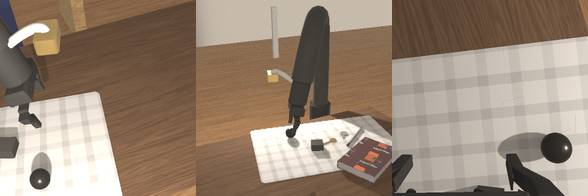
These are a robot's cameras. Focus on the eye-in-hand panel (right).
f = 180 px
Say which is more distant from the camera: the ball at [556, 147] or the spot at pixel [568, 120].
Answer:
spot at pixel [568, 120]
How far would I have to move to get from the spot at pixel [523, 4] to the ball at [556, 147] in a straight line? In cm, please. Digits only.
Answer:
18.7
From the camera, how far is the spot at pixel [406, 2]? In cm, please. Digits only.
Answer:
25.0
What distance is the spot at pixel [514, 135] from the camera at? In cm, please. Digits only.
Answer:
23.8
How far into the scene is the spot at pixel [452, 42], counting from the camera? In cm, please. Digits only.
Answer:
24.6
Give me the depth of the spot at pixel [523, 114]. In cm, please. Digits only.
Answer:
23.8
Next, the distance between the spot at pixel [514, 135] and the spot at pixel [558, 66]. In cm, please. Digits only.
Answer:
10.8
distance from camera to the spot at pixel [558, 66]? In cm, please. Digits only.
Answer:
23.6
